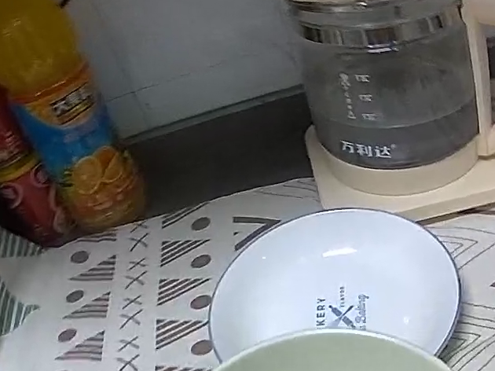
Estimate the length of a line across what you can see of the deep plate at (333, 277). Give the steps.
Physical size: about 17.0 cm
Edges: (215, 288), (460, 280)
Apparent size = sqrt((460 - 215)^2 + (288 - 280)^2) = 245 px
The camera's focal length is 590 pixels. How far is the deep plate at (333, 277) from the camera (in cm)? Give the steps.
Distance from the camera = focal length * physical size / apparent size = 590 * 17.0 / 245 = 40.9 cm
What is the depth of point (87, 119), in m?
0.486
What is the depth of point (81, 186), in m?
0.520
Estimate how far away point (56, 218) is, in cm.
56.9
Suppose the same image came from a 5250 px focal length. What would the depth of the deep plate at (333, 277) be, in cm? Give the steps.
Distance from the camera = focal length * physical size / apparent size = 5250 * 17.0 / 245 = 364.3 cm
